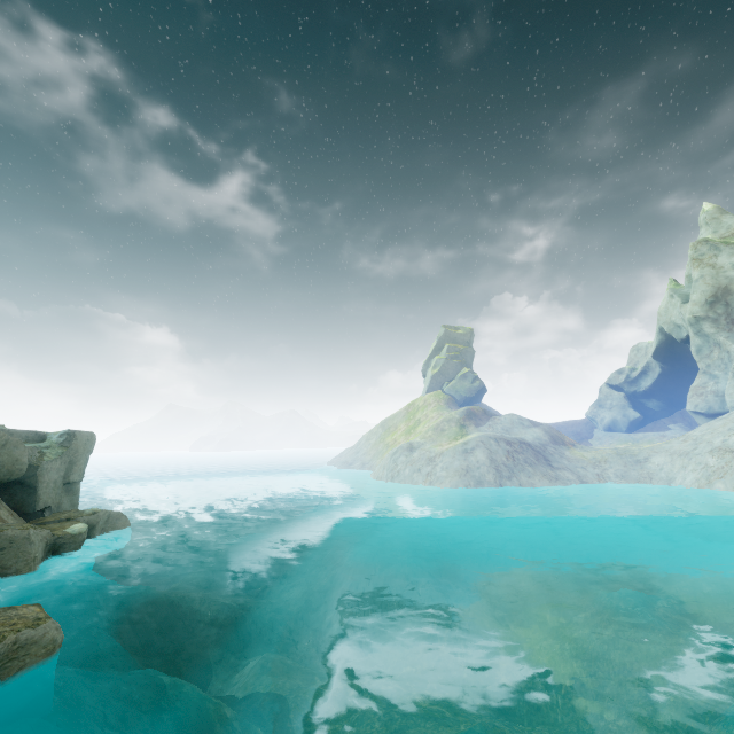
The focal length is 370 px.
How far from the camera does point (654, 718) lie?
46.1 feet

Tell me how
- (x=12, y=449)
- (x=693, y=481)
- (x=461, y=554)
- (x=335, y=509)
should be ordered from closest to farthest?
(x=12, y=449), (x=461, y=554), (x=693, y=481), (x=335, y=509)

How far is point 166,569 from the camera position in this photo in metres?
39.2

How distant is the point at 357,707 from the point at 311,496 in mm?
38579

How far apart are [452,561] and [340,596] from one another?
7971 mm

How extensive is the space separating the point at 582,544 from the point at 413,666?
13.2m

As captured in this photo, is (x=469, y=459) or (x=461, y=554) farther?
(x=469, y=459)

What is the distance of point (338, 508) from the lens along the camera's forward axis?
1662 inches

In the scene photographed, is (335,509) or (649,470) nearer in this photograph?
(649,470)

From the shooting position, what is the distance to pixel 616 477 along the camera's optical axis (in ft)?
108

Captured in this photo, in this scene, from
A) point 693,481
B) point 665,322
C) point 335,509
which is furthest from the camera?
point 665,322

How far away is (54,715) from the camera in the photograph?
845 cm

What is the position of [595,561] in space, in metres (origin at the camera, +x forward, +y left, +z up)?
(22.89, -14.27, -12.12)

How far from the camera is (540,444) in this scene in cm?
3850

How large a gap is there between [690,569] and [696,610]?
2605 millimetres

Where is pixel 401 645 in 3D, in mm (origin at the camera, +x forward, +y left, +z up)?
(20375, -1942, -15440)

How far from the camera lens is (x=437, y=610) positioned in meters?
21.0

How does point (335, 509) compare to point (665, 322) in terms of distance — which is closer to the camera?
point (335, 509)

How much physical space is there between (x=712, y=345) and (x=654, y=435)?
15.6m

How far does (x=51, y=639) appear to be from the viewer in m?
7.67

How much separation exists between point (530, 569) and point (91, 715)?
74.6ft

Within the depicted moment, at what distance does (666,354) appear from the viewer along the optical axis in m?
53.6

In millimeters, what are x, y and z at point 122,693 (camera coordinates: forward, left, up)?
(10922, 7287, -9710)
